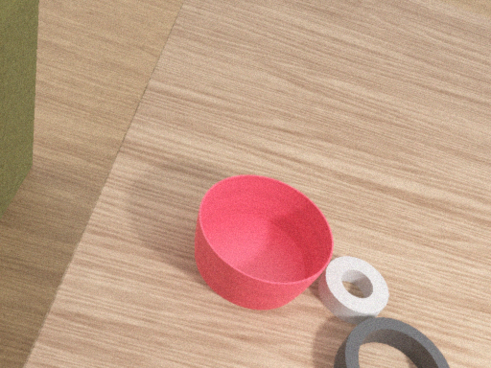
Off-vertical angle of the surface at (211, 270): 9°
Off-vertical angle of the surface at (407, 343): 0°
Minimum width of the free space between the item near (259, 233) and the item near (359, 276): 0.010 metres
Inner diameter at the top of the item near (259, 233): 0.122 metres
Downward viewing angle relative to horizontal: 42°
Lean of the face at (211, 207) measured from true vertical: 9°
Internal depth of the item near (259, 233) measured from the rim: 0.049 metres
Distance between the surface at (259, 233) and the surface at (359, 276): 0.105 metres
